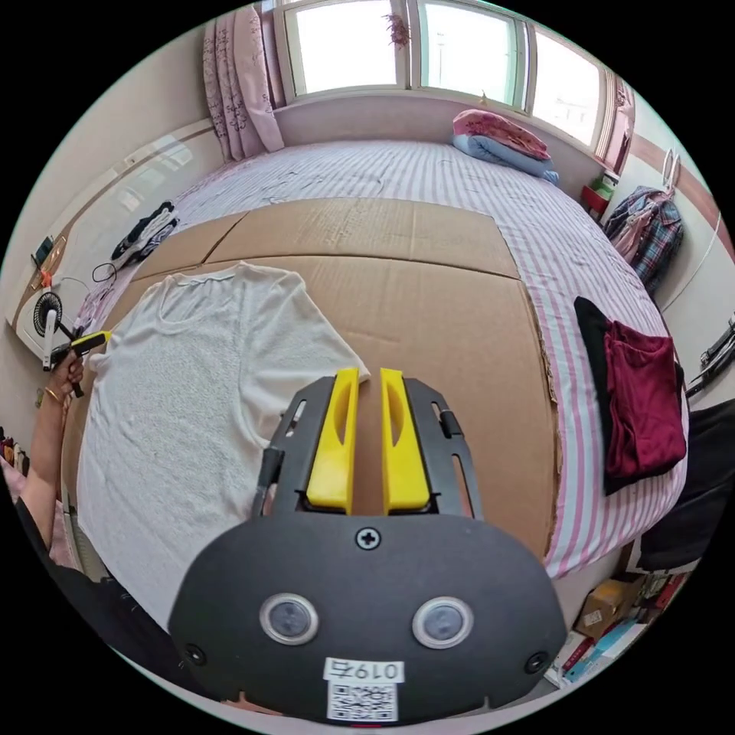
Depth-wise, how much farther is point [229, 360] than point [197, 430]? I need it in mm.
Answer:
46 millimeters
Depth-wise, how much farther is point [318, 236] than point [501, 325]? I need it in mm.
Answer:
128 millimeters
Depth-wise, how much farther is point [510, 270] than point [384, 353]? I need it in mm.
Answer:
72 millimeters
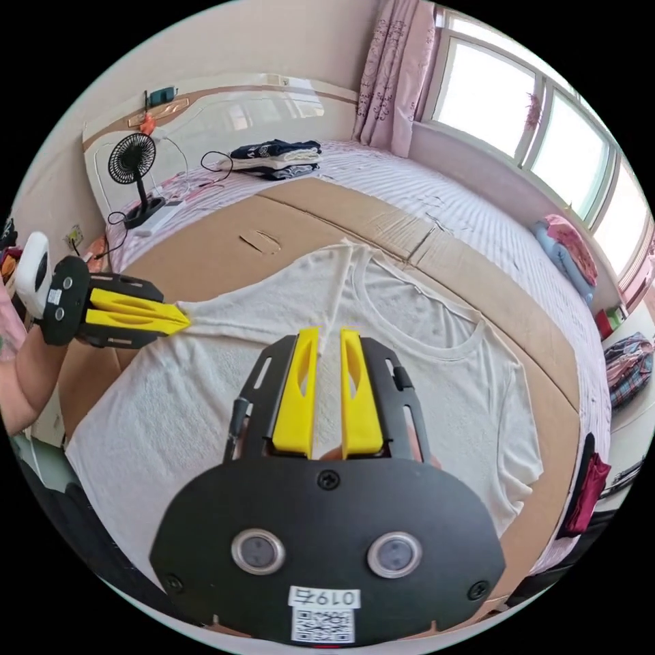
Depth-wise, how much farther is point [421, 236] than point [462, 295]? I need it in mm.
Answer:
111 millimeters
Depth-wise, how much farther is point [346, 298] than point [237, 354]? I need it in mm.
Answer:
71 millimeters
